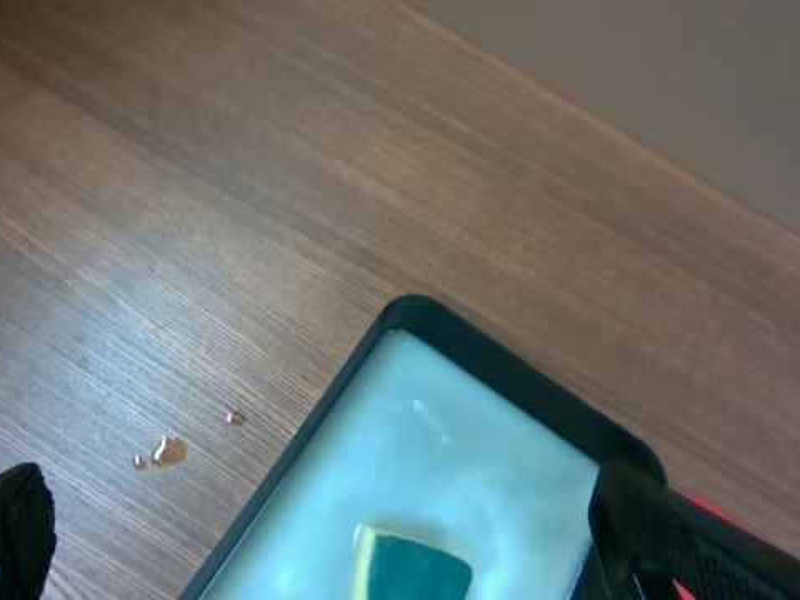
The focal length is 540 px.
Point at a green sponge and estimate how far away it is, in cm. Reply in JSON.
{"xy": [405, 569], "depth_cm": 26.9}
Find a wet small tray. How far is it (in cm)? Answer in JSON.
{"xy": [445, 450], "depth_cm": 32.5}
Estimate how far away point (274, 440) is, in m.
0.32
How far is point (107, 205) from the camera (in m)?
0.36
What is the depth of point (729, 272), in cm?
41.8
